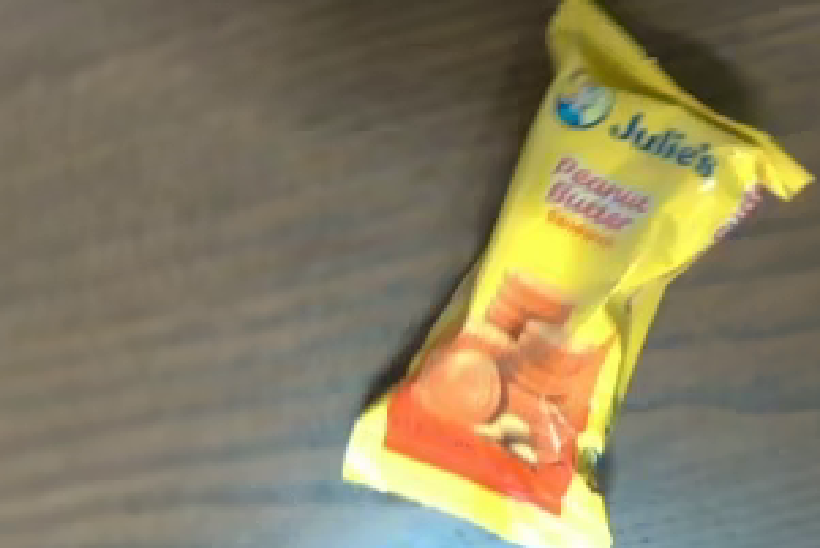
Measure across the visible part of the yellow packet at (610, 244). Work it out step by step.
Actual span ≈ 10.8 cm
Opposite edges: (476, 522), (684, 93)
Apparent span = √((684 - 476)² + (522 - 93)²) = 477 px
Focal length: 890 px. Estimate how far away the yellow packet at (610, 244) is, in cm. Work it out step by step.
Distance from the camera = focal length × actual span / apparent span = 890 × 10.8 / 477 = 20.2 cm
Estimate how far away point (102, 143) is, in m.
0.234
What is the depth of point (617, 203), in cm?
18.7
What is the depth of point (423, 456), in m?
0.210
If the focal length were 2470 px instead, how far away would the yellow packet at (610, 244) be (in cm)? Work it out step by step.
Distance from the camera = focal length × actual span / apparent span = 2470 × 10.8 / 477 = 55.9 cm
